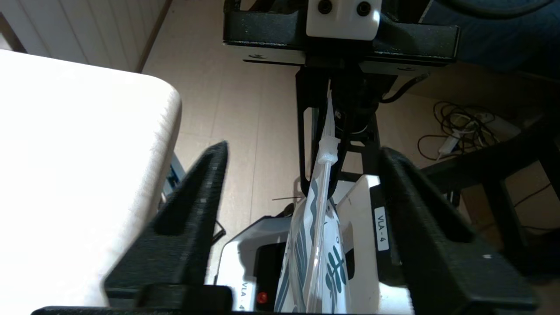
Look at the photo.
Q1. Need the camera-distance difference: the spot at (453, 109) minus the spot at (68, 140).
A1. 124.2 centimetres

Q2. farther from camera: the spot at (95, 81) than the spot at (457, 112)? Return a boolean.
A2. False

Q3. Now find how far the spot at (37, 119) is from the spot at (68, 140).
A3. 4.5 centimetres

